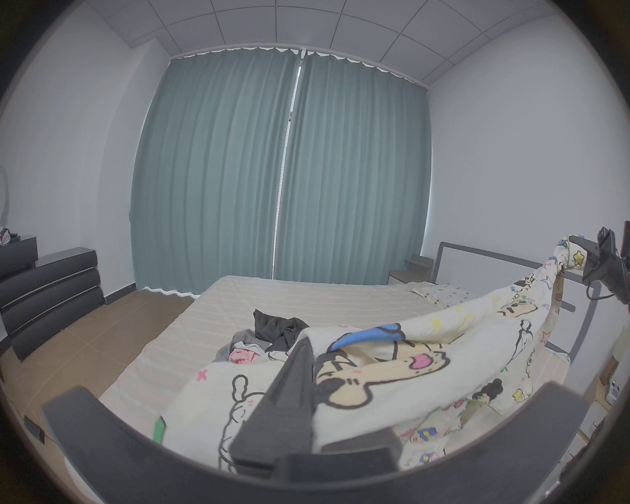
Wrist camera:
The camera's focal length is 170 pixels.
depth reading for pixel (x=198, y=135): 1.27 m
measured depth of pixel (x=438, y=210): 1.55 m
direct distance pixel (x=237, y=353)–pixel (x=330, y=320): 0.53 m
line length pixel (x=341, y=110) to pixel (x=305, y=298): 1.79 m
